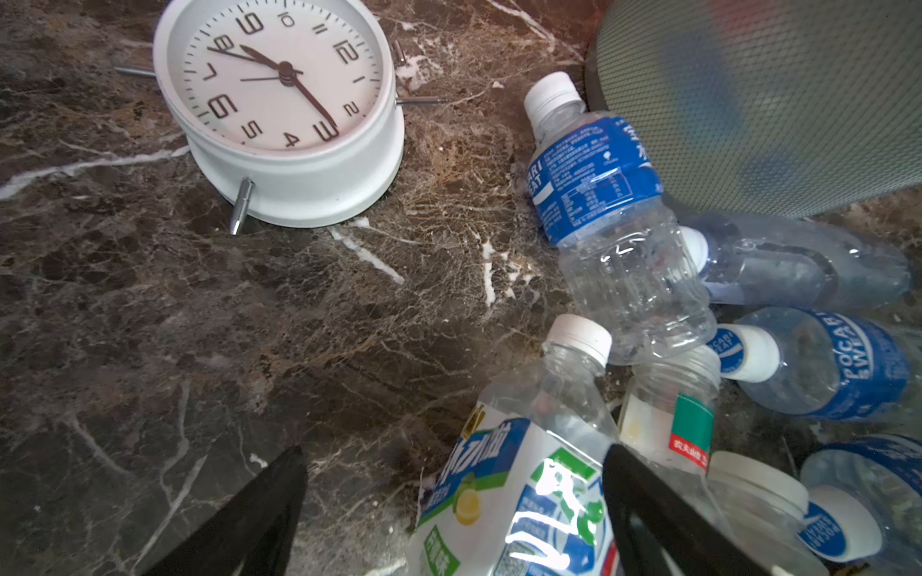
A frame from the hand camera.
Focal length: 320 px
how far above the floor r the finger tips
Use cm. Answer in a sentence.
I'd estimate 8.6cm.
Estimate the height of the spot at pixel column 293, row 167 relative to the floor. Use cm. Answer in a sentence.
It's 5.0cm up.
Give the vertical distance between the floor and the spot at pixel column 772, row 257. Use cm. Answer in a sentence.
Its height is 5.0cm.
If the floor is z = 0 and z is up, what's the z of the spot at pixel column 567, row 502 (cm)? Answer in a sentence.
It's 7.0cm up.
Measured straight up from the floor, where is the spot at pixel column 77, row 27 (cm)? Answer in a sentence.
It's 0.0cm up.
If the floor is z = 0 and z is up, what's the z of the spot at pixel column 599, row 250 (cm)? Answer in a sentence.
It's 5.0cm up.
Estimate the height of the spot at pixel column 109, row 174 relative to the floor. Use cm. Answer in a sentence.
Its height is 0.0cm.
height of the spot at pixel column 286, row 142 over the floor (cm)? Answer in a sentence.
It's 4.3cm up.
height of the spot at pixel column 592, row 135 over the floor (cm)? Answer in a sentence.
It's 6.1cm up.
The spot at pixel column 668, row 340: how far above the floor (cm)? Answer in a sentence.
It's 4.9cm up.
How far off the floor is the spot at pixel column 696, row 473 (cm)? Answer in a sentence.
It's 5.0cm up.
